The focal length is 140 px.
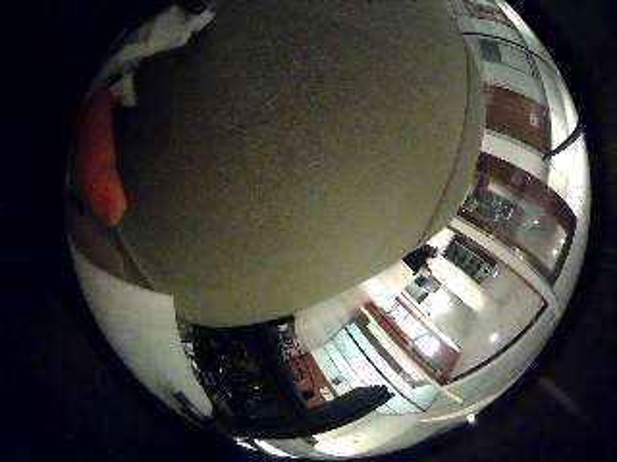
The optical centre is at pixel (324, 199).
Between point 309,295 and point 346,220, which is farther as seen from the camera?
point 309,295

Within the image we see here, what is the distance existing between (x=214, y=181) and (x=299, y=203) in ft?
0.206

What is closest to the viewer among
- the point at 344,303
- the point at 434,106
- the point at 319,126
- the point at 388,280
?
the point at 319,126

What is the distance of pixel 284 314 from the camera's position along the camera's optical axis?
0.195m

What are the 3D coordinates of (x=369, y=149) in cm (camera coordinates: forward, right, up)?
(12.3, 3.9, 4.2)

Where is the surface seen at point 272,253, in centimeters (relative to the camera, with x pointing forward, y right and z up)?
(12.1, -4.8, -5.2)

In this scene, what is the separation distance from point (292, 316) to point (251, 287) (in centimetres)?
45.7

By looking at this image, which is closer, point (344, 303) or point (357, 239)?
point (357, 239)

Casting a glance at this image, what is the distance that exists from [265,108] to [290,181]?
5.1cm

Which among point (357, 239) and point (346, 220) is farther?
point (357, 239)

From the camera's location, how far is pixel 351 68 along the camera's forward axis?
0.270ft

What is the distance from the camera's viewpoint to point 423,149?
171mm

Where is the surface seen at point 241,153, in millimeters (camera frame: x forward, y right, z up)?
(77, -50, 26)

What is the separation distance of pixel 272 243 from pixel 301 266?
5.4 cm

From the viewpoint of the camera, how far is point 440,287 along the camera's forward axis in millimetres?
3916

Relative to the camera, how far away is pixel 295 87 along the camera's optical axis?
2.91 inches

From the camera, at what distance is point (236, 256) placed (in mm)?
104

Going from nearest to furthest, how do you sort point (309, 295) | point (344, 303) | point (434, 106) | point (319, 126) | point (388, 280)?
1. point (319, 126)
2. point (434, 106)
3. point (309, 295)
4. point (344, 303)
5. point (388, 280)

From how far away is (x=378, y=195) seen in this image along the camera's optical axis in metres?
0.160

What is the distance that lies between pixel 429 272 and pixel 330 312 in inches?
57.72

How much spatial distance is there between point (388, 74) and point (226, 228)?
185 millimetres

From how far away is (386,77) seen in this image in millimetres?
98

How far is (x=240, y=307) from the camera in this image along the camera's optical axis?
0.441 ft
